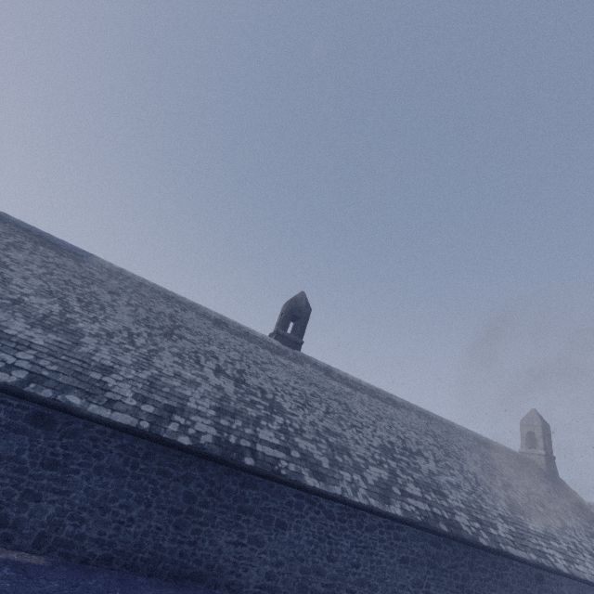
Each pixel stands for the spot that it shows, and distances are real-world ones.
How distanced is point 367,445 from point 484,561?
218 inches

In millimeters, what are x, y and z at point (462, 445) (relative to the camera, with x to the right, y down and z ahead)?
(10450, 9338, 18734)

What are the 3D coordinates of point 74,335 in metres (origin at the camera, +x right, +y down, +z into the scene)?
(-7.21, 1.25, 9.63)

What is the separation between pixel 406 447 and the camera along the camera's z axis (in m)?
14.8

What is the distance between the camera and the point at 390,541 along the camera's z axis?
9953 millimetres

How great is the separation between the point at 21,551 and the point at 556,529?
2226cm

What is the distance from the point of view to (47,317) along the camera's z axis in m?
9.69

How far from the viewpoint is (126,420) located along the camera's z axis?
313 inches

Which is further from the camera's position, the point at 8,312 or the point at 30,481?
the point at 8,312

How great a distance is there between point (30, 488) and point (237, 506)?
4.97 m

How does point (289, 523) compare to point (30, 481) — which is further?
point (289, 523)

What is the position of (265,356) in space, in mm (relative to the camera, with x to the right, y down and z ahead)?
(-1637, 3153, 15641)

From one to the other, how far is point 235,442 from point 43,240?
12955 millimetres

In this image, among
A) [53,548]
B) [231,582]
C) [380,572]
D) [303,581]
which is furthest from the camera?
[380,572]

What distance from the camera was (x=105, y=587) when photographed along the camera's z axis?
629 cm

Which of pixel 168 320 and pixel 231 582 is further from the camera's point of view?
pixel 168 320

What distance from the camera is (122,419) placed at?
313 inches

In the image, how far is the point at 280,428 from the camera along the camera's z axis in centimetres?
1099

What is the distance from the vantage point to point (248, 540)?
27.2ft

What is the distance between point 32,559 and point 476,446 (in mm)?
22461

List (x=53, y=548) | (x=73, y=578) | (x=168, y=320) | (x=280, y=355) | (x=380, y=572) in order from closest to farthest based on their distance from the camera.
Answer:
1. (x=73, y=578)
2. (x=53, y=548)
3. (x=380, y=572)
4. (x=168, y=320)
5. (x=280, y=355)

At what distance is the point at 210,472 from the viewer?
8.44 metres

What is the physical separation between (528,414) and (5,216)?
37.9 metres
